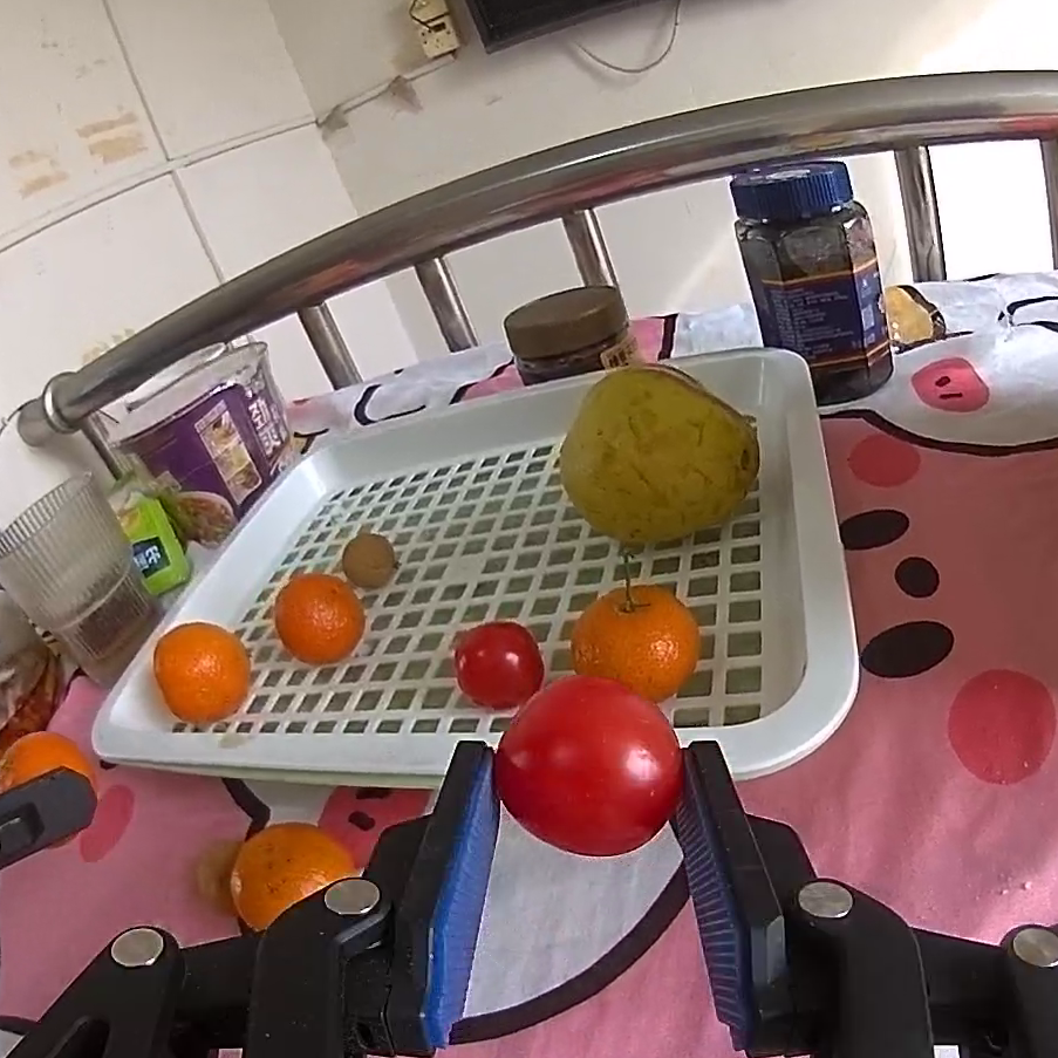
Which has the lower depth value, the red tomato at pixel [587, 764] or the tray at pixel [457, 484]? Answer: the red tomato
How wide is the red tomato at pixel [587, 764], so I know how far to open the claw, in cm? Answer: 2.9 centimetres
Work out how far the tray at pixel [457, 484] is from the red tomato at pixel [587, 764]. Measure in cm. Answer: 30.4 centimetres
